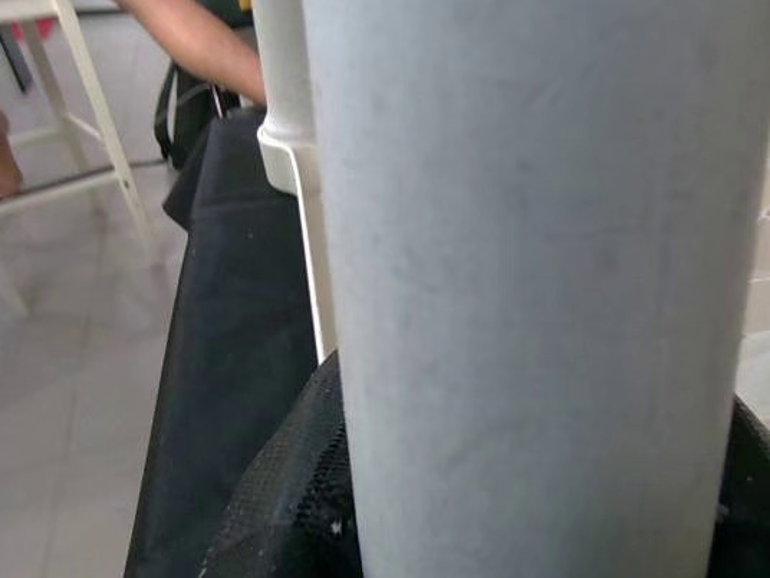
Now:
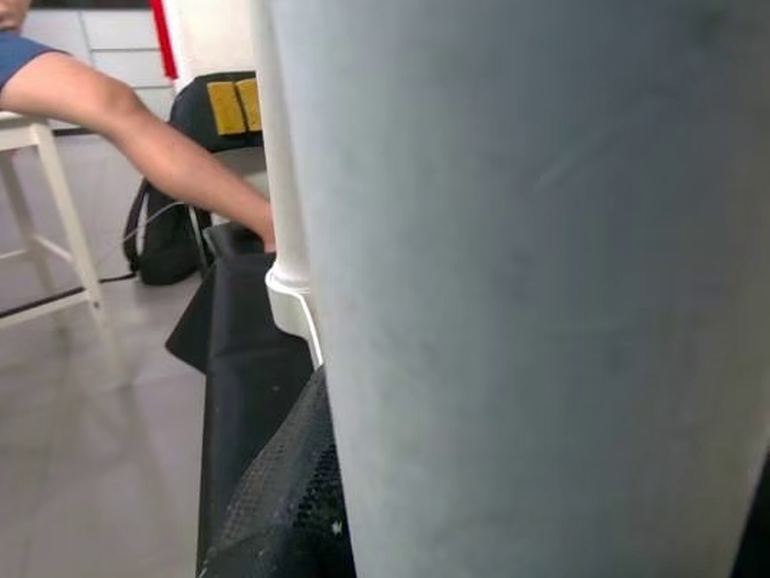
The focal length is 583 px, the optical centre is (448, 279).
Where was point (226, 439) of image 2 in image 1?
[210, 283]
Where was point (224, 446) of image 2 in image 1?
[208, 289]
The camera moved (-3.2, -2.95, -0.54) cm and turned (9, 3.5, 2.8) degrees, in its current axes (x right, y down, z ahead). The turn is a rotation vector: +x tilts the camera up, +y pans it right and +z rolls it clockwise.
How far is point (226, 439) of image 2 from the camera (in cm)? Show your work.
Match in image 1: (210, 283)
Lens distortion: small
Corrected for the turn = (210, 283) rotated by (-9, -3.5, -2.8) degrees = (166, 390)
Shift in x = 166 − 226 = -60 px
Pixels from centre = 166 − 448 = -282 px
Depth = (focal length × move right − pixels from centre × move ahead) ÷ shift = (583 × (-3.2) − (-282) × (-0.54)) ÷ (-60) = (-1865.6 − 152.28) ÷ (-60) = -2017.88 ÷ (-60) = 33.6 cm
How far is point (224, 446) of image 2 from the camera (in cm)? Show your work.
Match in image 1: (208, 289)
Lens distortion: small
Corrected for the turn = (208, 289) rotated by (-9, -3.5, -2.8) degrees = (164, 396)
Shift in x = 164 − 224 = -60 px
Pixels from centre = 164 − 448 = -284 px
Depth = (focal length × move right − pixels from centre × move ahead) ÷ shift = (583 × (-3.2) − (-284) × (-0.54)) ÷ (-60) = (-1865.6 − 153.36) ÷ (-60) = -2018.96 ÷ (-60) = 33.6 cm
